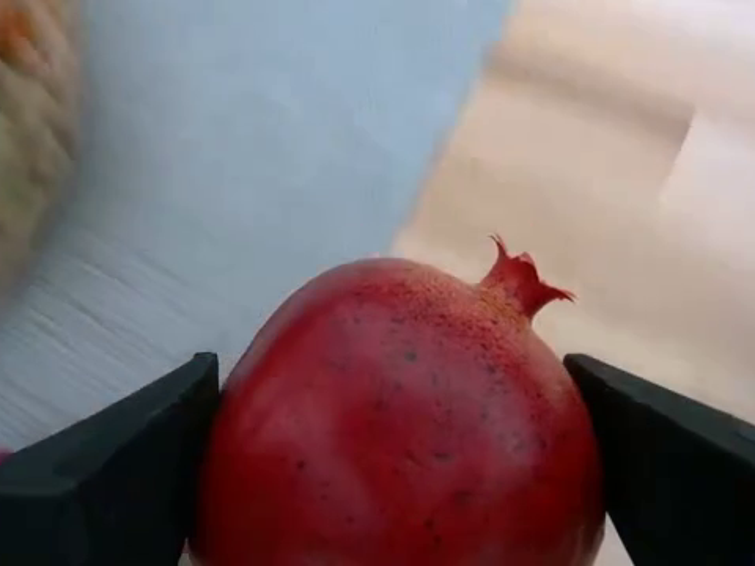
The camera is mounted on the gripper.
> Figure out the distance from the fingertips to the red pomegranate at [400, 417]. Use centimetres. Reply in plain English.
The Euclidean distance from the gripper fingertips to the red pomegranate at [400, 417] is 3.3 cm.
